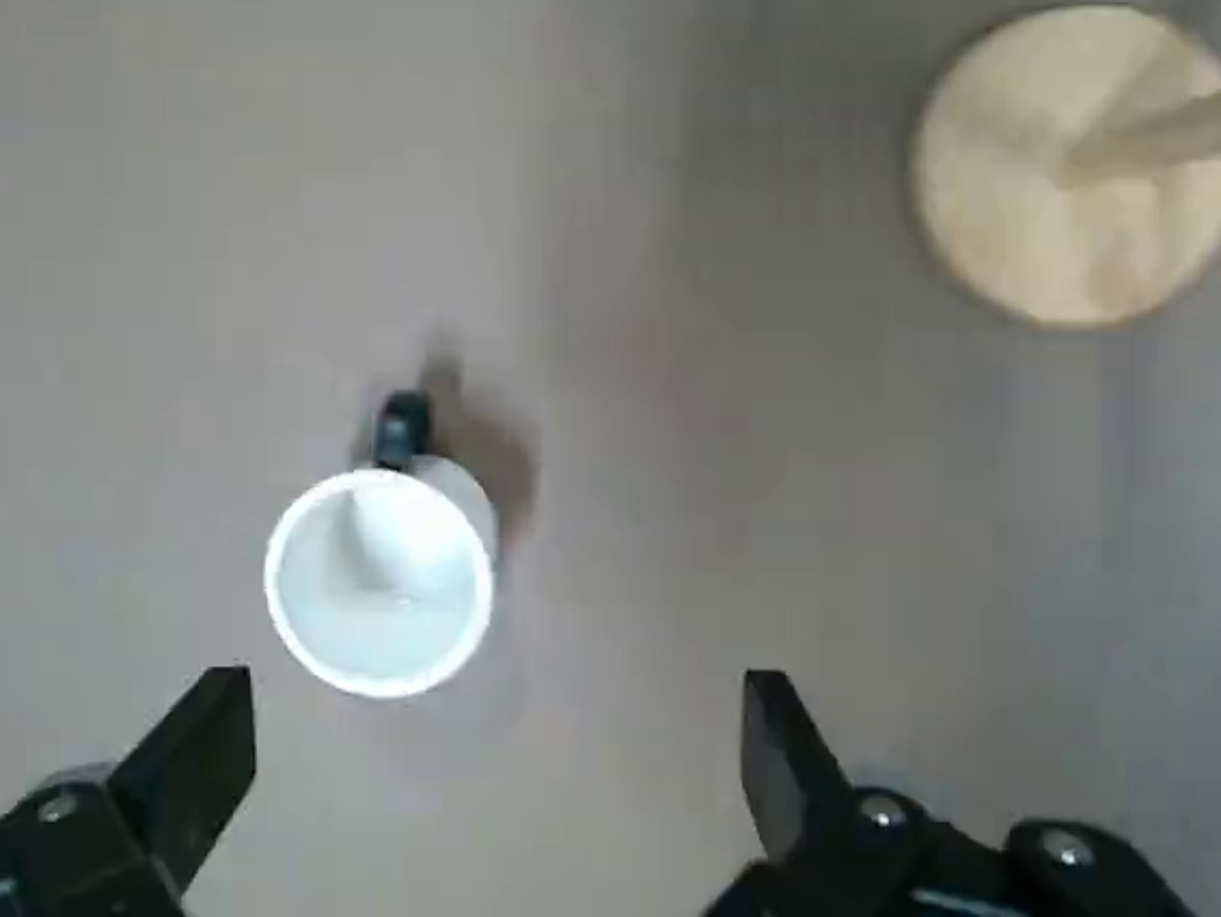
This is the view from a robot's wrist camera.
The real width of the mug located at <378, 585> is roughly 11.5 cm.
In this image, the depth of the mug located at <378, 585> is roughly 43.4 cm.
